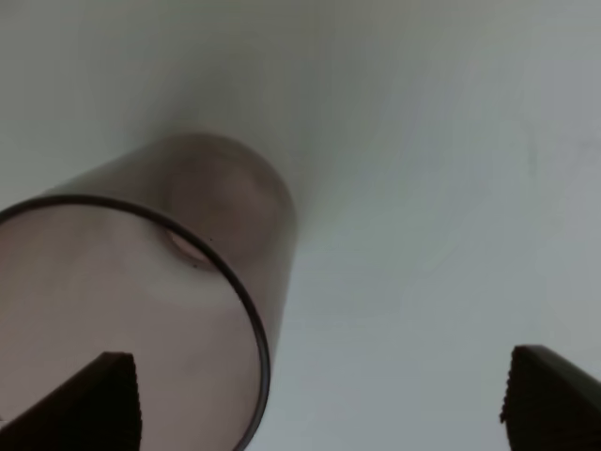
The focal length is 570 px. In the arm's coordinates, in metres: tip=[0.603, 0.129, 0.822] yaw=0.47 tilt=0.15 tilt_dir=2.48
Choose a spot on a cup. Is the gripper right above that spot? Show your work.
Cup: at (221, 208)
Where the gripper would land: (326, 285)
Error right in the picture ≈ -0.032 m
Error up in the picture ≈ 0.023 m
Picture right, in the arm's axes = (cos(yaw), sin(yaw)) = (cos(0.47), sin(0.47)) = (0.892, 0.453)
Picture up, in the arm's axes = (-sin(yaw), cos(yaw)) = (-0.453, 0.892)
Move = error right * picture right + error up * picture up = -0.032 * (0.892, 0.453) + 0.023 * (-0.453, 0.892) = (-0.039, 0.006) m
Target = tip + move = (0.603, 0.129) + (-0.039, 0.006) = (0.564, 0.135) m
Length of the move = sqrt((-0.039)^2 + 0.006^2) = 0.039 m
Lined up (within 0.02 m)? 0.039 >= 0.02, so no
